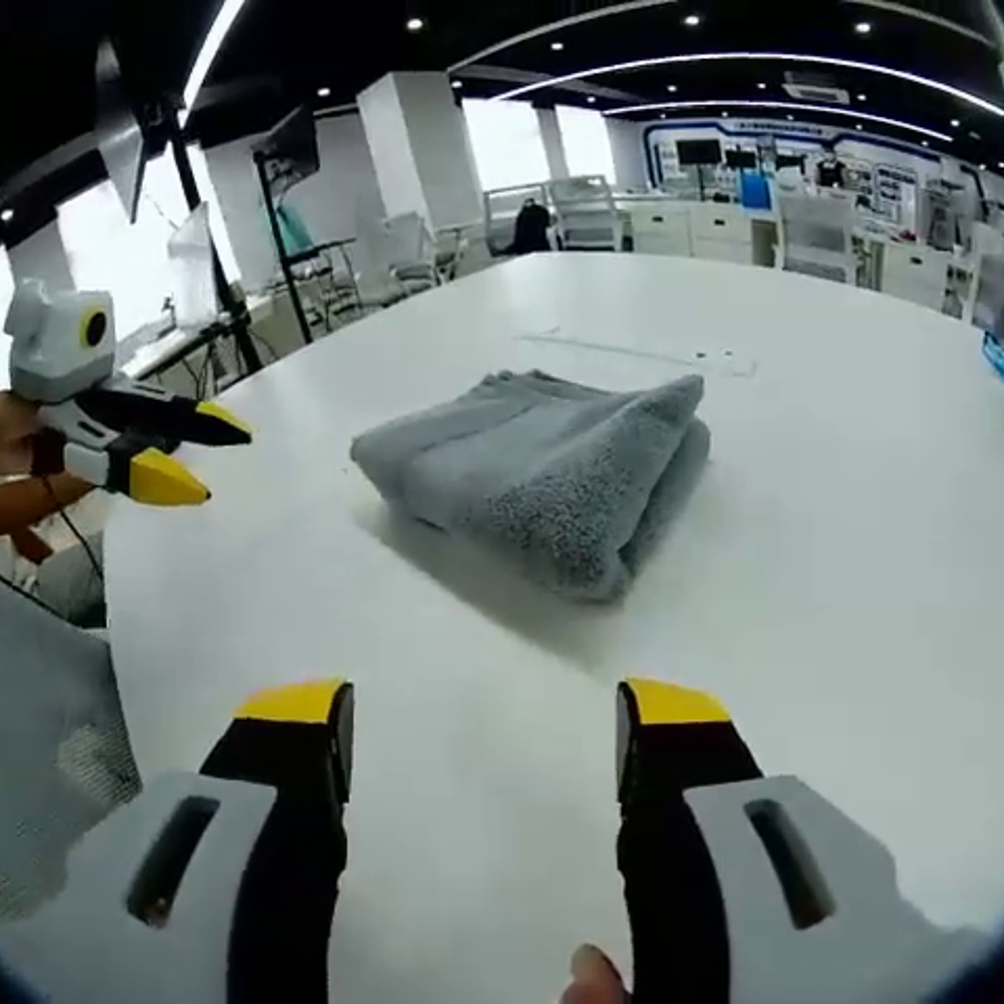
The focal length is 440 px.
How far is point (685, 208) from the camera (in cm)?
204.8
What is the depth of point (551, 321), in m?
0.586
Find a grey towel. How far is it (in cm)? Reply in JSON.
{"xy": [561, 475], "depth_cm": 21.1}
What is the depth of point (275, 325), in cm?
215.2
